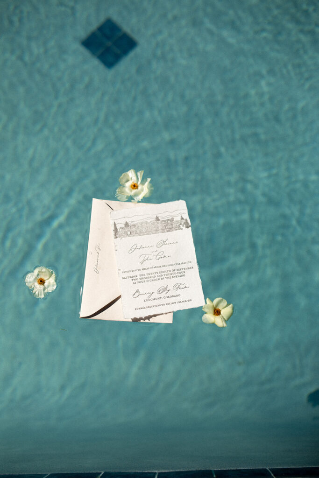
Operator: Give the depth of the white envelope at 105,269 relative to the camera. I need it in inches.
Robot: 33.5 in
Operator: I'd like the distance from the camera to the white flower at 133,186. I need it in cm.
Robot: 88.4 cm
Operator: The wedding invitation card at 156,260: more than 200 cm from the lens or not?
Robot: No
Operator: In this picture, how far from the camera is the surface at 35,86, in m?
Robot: 0.925 m
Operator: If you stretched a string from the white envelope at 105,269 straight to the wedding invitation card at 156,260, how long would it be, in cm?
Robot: 7.9 cm
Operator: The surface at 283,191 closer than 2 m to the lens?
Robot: Yes
